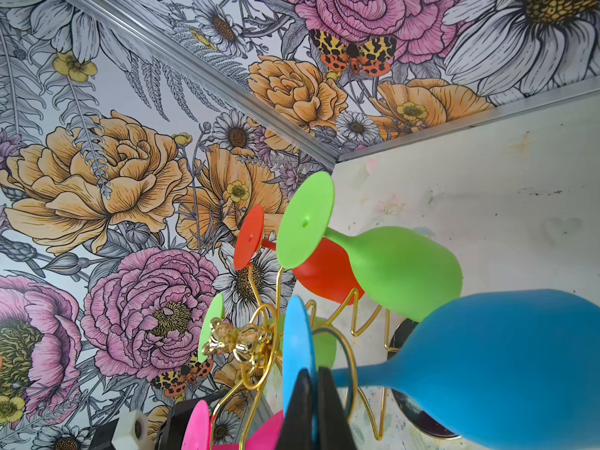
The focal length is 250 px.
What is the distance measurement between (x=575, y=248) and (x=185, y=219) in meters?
0.76

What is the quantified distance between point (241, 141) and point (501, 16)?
0.61 m

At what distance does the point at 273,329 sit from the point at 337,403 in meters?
0.15

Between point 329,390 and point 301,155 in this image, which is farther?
point 301,155

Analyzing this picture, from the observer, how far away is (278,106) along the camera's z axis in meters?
0.74

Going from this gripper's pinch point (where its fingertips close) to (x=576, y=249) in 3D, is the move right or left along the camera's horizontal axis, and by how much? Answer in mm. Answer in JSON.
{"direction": "right", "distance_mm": 316}

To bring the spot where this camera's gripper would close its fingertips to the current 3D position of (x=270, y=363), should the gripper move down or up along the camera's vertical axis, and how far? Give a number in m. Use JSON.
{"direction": "down", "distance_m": 0.053}

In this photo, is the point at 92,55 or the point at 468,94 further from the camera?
the point at 92,55

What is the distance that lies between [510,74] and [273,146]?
58.1 cm

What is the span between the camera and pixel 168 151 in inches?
26.53

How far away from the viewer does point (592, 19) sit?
282 millimetres

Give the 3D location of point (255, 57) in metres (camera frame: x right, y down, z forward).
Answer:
(-0.097, -0.347, 0.588)

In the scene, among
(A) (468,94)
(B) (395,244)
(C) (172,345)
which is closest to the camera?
(B) (395,244)

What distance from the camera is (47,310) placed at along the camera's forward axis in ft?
1.92

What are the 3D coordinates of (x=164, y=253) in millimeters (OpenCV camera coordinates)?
(-353, 73, 680)

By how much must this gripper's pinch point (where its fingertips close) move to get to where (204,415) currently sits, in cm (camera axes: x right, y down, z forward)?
(-9.2, 11.0, 13.8)

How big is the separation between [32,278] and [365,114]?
818 mm

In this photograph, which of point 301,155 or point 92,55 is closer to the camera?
point 92,55

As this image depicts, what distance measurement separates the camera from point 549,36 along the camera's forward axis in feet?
1.03

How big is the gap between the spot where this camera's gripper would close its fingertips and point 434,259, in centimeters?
17.3

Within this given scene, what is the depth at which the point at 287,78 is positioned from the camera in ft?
2.00

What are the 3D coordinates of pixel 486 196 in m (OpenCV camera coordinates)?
(0.292, -0.041, 0.379)

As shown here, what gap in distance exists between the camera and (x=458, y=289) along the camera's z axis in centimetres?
22.8

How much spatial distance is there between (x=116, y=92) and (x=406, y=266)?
731 mm

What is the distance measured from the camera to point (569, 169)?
30.5 cm

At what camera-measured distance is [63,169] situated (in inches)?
23.13

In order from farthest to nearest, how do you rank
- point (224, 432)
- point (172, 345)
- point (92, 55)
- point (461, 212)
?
point (224, 432), point (172, 345), point (92, 55), point (461, 212)
